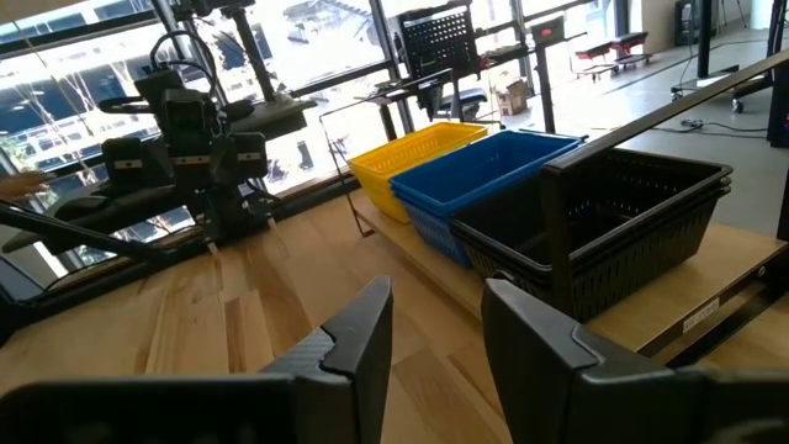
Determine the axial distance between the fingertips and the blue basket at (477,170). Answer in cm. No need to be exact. 35 cm
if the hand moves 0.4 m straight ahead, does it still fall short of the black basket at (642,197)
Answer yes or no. No
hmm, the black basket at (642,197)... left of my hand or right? Right
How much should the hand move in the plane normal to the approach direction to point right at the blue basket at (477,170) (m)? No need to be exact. Right by 0.07 m / down by 0.05 m
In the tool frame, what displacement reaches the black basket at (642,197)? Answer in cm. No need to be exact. Right by 18 cm / down by 4 cm / forward by 21 cm
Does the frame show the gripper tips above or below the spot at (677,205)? Below
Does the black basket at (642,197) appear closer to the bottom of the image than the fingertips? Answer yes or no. No
